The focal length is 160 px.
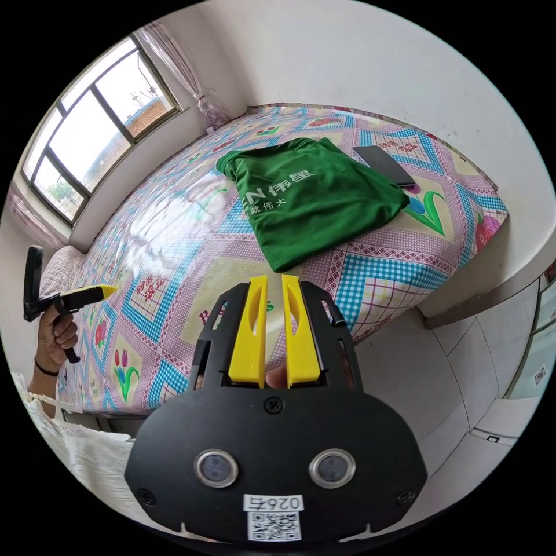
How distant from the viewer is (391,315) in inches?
9.46

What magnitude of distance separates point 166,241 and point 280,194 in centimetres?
37.6

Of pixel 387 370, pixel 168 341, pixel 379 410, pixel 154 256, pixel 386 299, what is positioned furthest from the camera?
pixel 387 370

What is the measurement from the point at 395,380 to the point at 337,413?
43.49 inches

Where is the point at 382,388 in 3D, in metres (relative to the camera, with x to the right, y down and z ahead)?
(0.607, 0.634, 0.725)

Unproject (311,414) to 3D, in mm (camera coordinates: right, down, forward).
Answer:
(10, 43, 42)

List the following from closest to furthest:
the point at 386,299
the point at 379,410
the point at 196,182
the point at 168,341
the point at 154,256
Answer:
the point at 379,410 → the point at 386,299 → the point at 168,341 → the point at 154,256 → the point at 196,182

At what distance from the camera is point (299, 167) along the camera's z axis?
0.34 metres

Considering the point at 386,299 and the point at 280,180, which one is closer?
the point at 386,299

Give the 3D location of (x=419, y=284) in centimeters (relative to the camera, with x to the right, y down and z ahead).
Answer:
(23.7, 0.4, 21.7)

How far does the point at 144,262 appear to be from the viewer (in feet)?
1.42

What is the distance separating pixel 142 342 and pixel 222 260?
0.976 ft

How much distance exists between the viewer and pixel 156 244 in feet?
1.47

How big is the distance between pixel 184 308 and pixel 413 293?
433 millimetres

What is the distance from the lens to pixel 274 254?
26.5 centimetres

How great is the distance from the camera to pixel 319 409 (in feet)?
0.14

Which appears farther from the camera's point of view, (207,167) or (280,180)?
(207,167)

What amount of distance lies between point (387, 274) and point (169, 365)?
448mm

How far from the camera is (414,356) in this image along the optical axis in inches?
29.11

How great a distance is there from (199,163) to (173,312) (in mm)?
848

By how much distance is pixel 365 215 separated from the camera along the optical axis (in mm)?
251

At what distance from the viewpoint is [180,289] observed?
0.32 meters

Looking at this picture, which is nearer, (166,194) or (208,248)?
(208,248)
